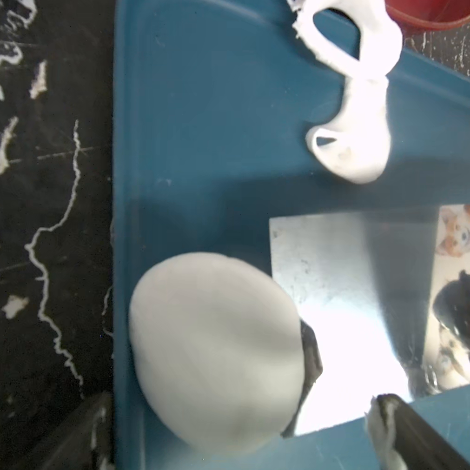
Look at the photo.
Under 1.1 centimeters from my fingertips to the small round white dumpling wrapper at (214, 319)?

no

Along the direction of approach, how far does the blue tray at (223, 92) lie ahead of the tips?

8.2 centimeters

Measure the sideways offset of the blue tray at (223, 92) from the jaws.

left by 1.0 centimeters

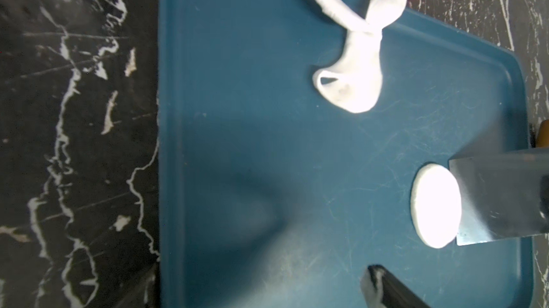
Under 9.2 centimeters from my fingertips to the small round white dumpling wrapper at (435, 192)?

no

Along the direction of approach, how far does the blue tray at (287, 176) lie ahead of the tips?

4.6 centimeters

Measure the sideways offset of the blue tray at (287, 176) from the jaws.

right by 1.3 centimeters

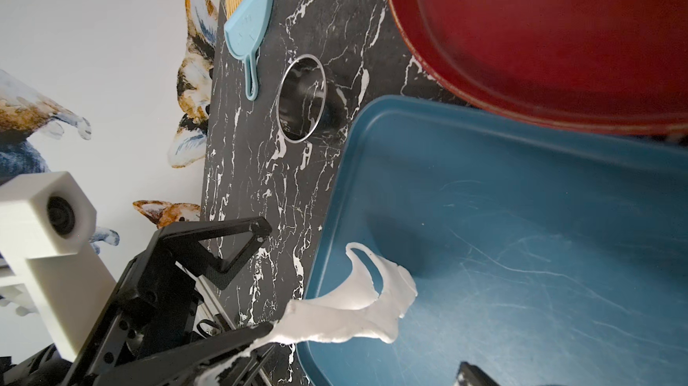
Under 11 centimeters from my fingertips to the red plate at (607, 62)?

no

